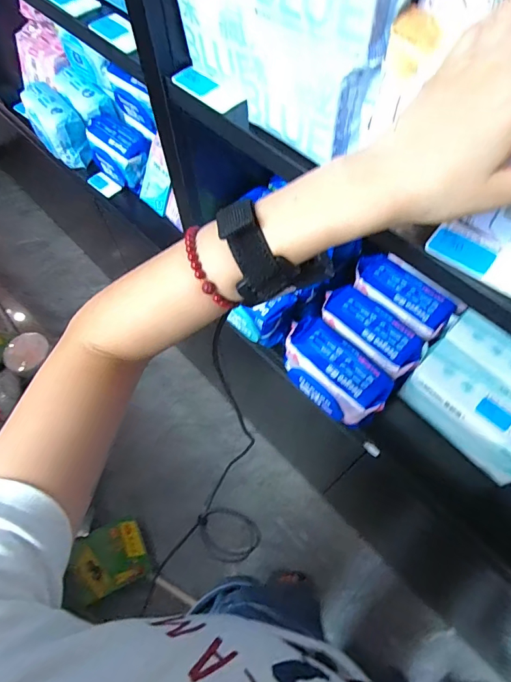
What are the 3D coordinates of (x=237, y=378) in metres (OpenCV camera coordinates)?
(-0.063, 0.134, 1.461)

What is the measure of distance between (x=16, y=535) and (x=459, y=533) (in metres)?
1.26

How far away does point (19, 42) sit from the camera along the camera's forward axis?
980mm

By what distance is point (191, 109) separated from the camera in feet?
1.43

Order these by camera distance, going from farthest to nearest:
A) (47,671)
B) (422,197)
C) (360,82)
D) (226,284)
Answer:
(360,82)
(226,284)
(422,197)
(47,671)

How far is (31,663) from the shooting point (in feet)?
0.50

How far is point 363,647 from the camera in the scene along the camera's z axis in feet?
3.65

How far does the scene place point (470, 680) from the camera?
42.04 inches

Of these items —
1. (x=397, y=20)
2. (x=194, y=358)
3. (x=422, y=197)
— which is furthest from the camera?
(x=194, y=358)

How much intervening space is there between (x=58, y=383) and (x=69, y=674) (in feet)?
0.47

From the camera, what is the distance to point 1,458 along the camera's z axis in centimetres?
22.5

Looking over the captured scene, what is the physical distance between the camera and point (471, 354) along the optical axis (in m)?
0.61

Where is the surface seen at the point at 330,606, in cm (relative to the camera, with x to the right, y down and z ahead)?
(20.9, 74.3, 113.9)

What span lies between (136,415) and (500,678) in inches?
50.56

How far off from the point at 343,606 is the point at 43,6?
1.43m

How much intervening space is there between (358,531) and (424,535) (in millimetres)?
185

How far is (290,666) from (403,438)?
3.463ft

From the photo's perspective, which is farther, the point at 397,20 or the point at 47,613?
the point at 397,20

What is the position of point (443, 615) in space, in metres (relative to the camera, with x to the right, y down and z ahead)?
(0.522, 0.760, 1.129)

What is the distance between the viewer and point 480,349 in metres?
0.61

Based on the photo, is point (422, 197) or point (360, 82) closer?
point (422, 197)

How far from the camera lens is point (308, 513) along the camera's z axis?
1.26 meters
